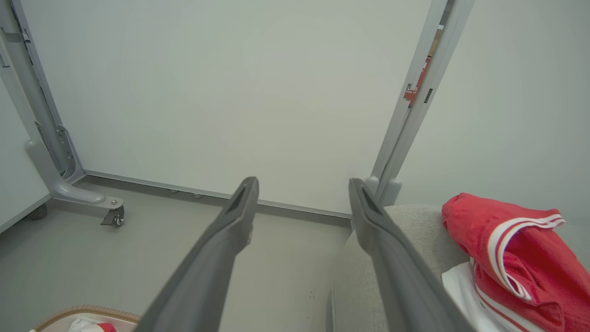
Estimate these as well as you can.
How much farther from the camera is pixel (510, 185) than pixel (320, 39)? 0.140 metres
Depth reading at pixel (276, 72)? 0.550 metres
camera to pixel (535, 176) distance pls 0.623 metres
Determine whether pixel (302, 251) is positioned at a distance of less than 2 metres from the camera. Yes
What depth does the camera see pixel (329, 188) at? 0.706 metres
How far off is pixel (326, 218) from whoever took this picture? 0.823 metres
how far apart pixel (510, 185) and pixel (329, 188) 0.532 metres
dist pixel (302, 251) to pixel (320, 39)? 0.579 metres
